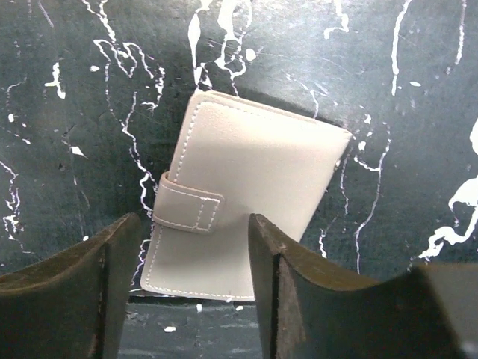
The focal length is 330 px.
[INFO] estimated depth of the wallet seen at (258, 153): 15.0 centimetres
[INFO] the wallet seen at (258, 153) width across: 8.1 centimetres
